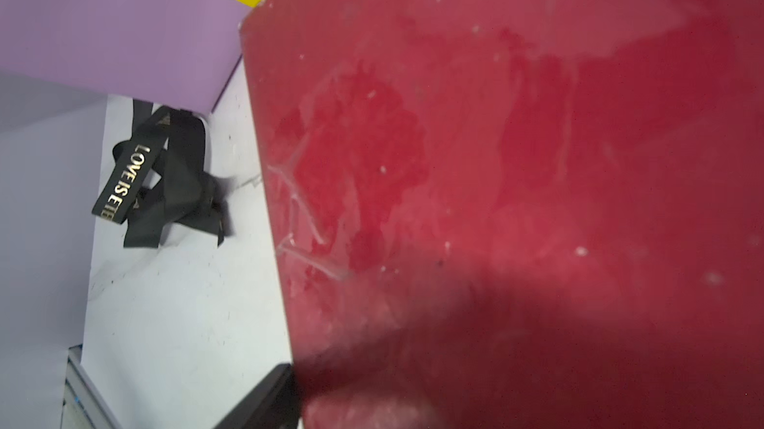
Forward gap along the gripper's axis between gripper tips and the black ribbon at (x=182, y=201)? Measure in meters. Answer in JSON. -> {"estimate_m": 0.183}
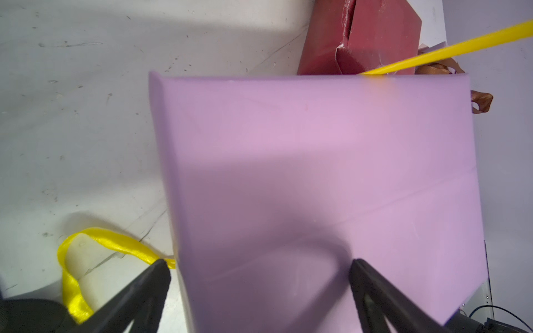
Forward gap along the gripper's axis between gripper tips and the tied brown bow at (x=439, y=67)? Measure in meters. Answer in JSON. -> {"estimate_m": 0.240}
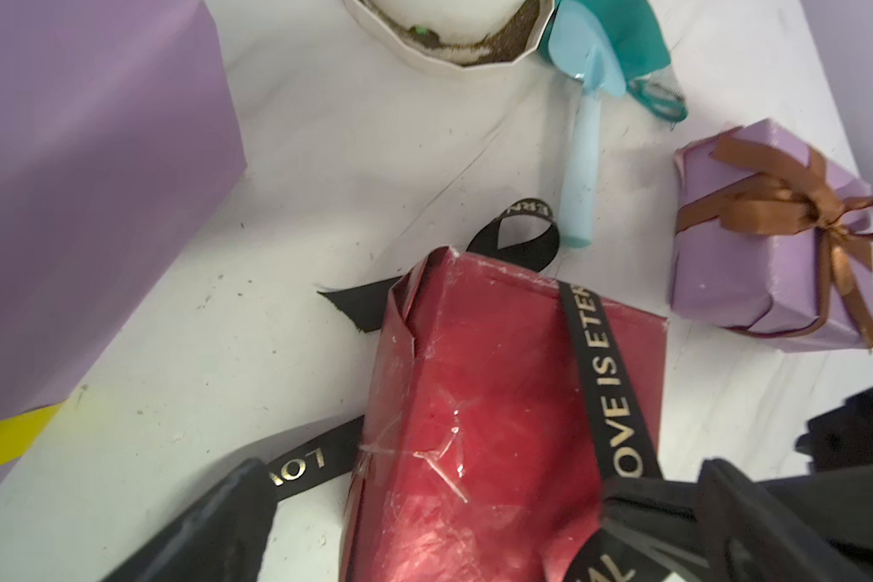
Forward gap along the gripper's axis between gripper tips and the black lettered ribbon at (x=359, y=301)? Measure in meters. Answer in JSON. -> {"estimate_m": 0.140}
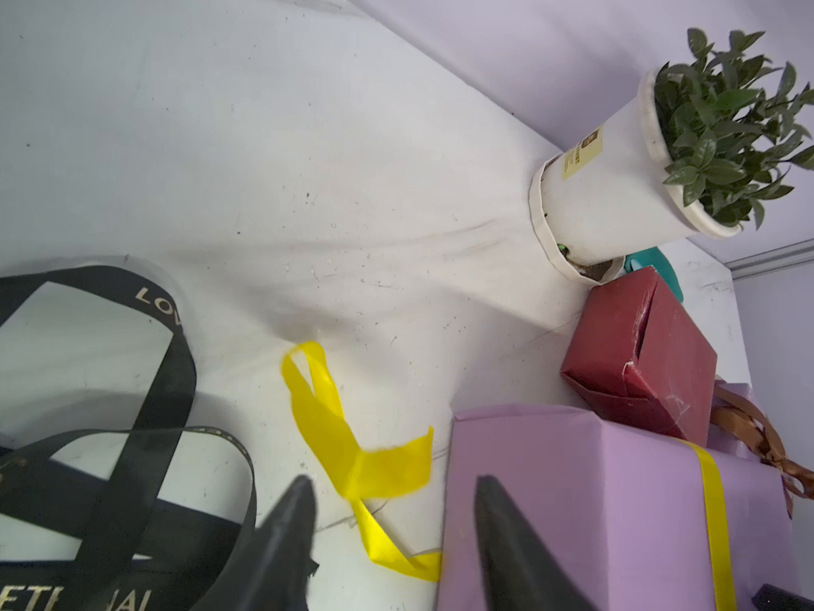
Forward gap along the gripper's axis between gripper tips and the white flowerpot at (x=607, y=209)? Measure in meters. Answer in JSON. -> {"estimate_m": 0.289}
